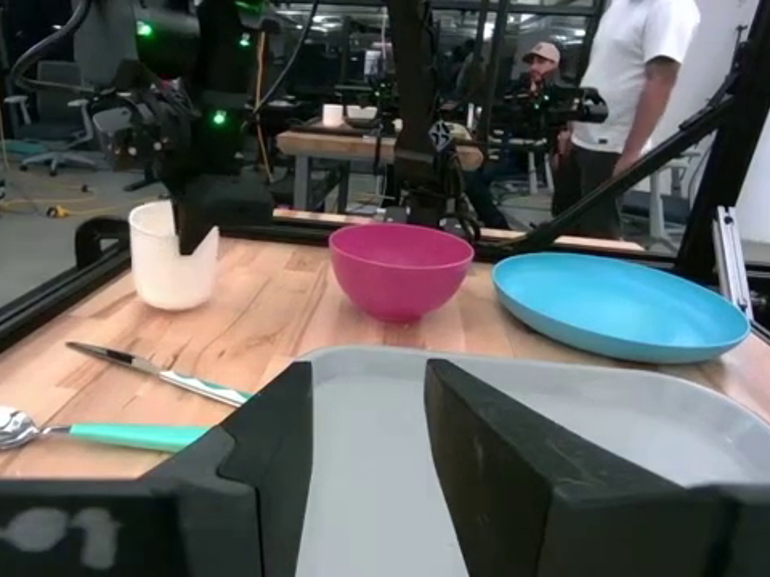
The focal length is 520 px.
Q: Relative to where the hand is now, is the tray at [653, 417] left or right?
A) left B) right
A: B
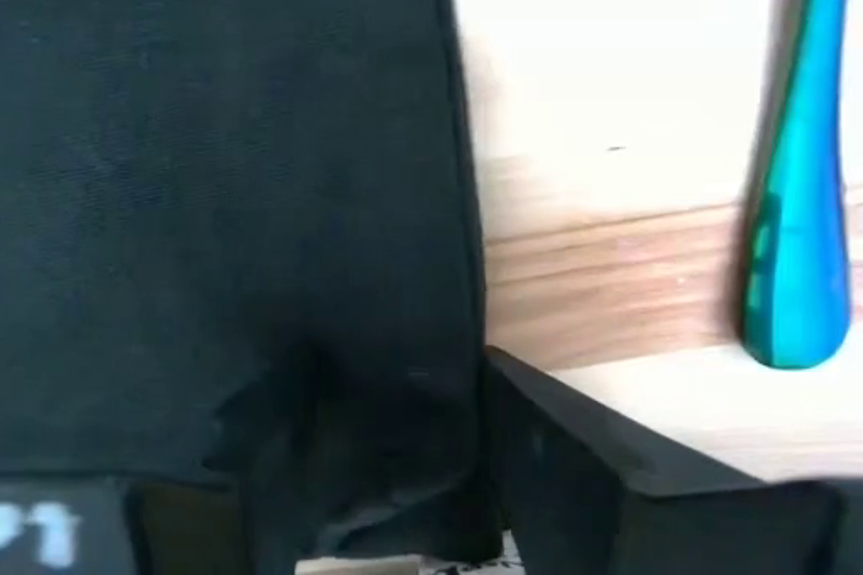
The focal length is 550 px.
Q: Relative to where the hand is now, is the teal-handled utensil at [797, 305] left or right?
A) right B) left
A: A
